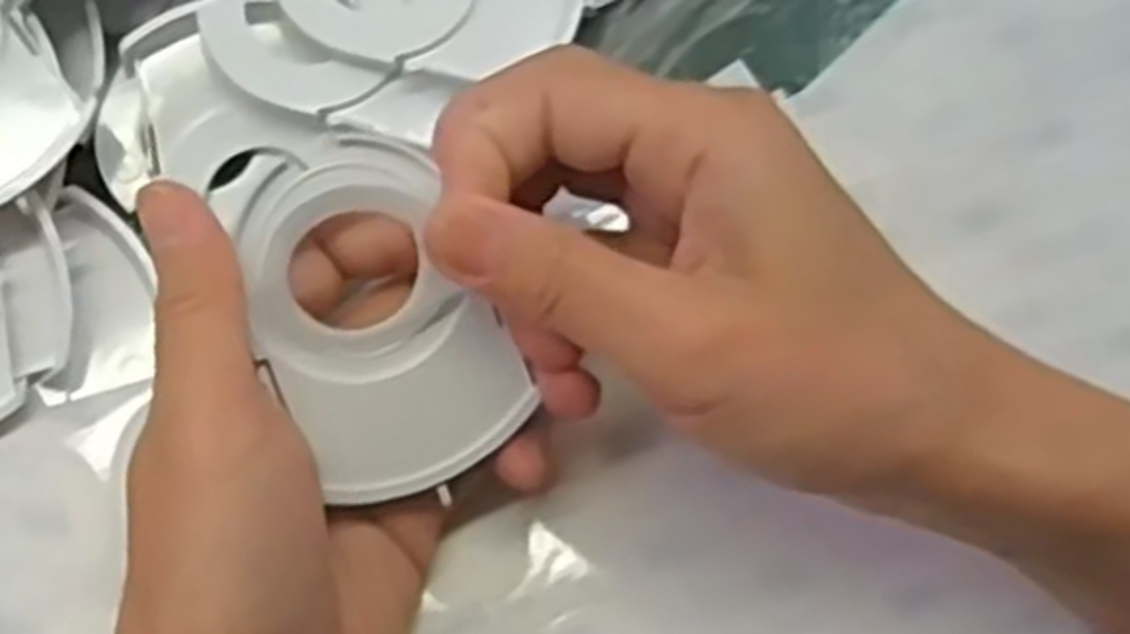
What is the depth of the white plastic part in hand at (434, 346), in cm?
27.9
